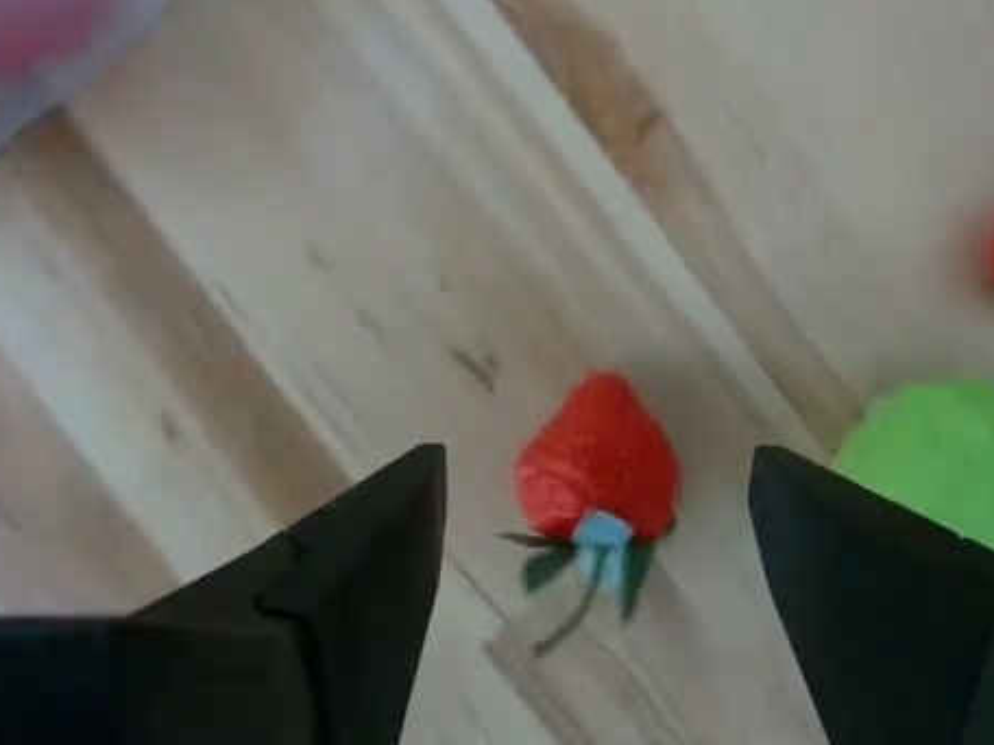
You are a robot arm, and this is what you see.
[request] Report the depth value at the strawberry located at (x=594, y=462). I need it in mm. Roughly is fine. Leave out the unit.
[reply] 127
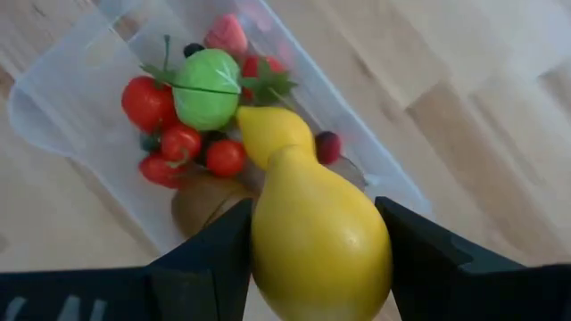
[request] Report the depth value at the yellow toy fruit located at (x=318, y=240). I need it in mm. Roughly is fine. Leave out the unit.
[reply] 76
